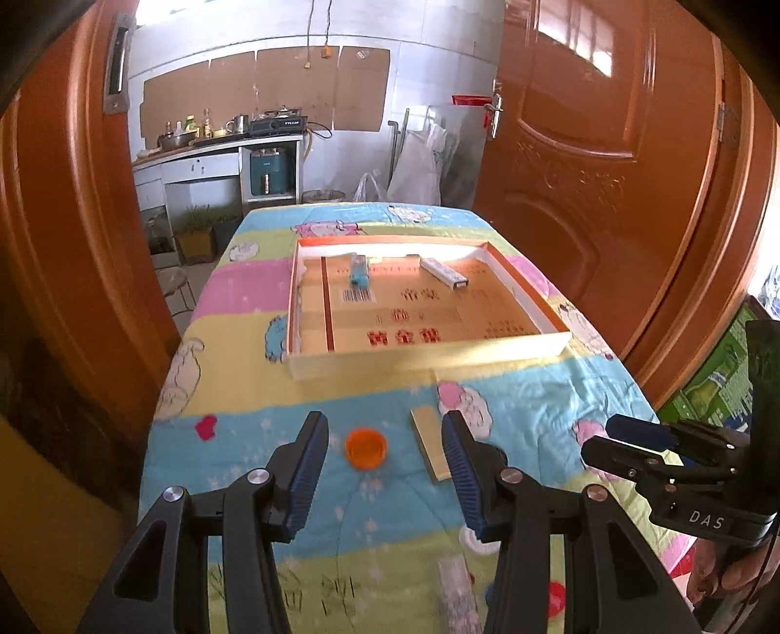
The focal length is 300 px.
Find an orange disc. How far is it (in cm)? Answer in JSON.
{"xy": [364, 445], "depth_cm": 20.7}
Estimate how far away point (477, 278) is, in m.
0.41
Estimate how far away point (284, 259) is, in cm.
40.9
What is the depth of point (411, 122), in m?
1.70
